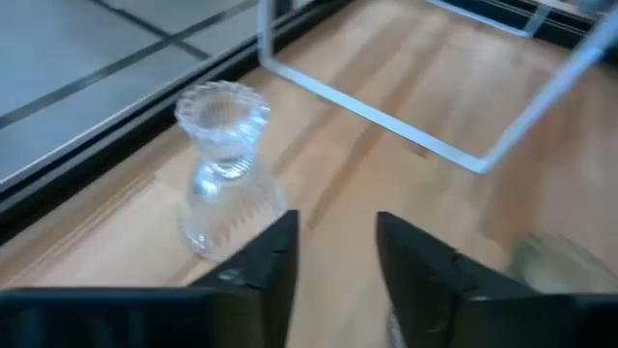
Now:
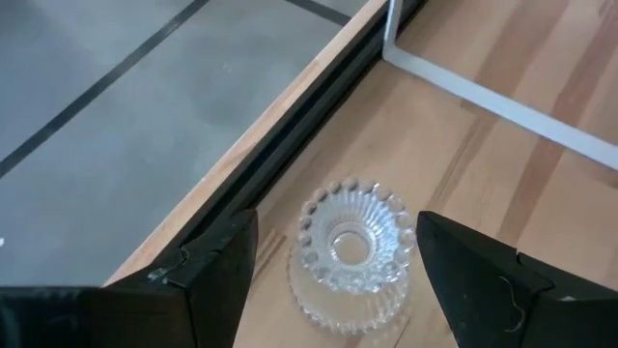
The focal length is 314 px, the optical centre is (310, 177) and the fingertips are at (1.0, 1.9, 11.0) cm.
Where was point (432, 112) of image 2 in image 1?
[293, 101]
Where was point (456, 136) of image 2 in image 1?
[309, 115]
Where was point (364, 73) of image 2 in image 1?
[242, 73]
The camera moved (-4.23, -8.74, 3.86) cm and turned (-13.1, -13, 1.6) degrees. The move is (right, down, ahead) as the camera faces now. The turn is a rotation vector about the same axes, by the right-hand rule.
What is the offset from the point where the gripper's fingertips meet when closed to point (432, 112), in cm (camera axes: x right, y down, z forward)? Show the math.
Match in image 1: (293, 101)
Lens distortion: small
Without the rotation = (293, 101) rotated by (13.1, 13, -1.6) degrees = (363, 17)
Parallax in y = 17 - 112 = -95 px
Pixels from centre = 17 - 177 = -160 px
Depth = (focal length * move down - pixels from centre * move ahead) / parallax = (314 * (-8.74) - (-160) * 3.86) / (-95) = (-2744.36 - (-617.6)) / (-95) = -2126.76 / (-95) = 22.4 cm
Right of the camera = (x - centre x) * depth / focal length = (432 - 310) * 22.4 / 314 = 8.7 cm
Down from the camera = (y - centre y) * depth / focal length = (112 - 177) * 22.4 / 314 = -4.6 cm
Offset = (right, down, depth) - fingertips = (8.7, -4.6, 22.4) - (1.0, 1.9, 11.0) = (7.7, -6.5, 11.4) cm
Is that point where the fingertips would close? no
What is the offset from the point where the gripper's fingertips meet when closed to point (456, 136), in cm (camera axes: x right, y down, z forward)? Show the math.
Match in image 1: (309, 115)
Lens distortion: small
Without the rotation = (309, 115) rotated by (13.1, 13, -1.6) degrees = (381, 31)
Parallax in y = 31 - 136 = -105 px
Pixels from centre = 31 - 177 = -146 px
Depth = (focal length * move down - pixels from centre * move ahead) / parallax = (314 * (-8.74) - (-146) * 3.86) / (-105) = (-2744.36 - (-563.56)) / (-105) = -2180.8 / (-105) = 20.8 cm
Right of the camera = (x - centre x) * depth / focal length = (456 - 310) * 20.8 / 314 = 9.7 cm
Down from the camera = (y - centre y) * depth / focal length = (136 - 177) * 20.8 / 314 = -2.7 cm
Offset = (right, down, depth) - fingertips = (9.7, -2.7, 20.8) - (1.0, 1.9, 11.0) = (8.7, -4.6, 9.8) cm
Is that point where the fingertips would close? no
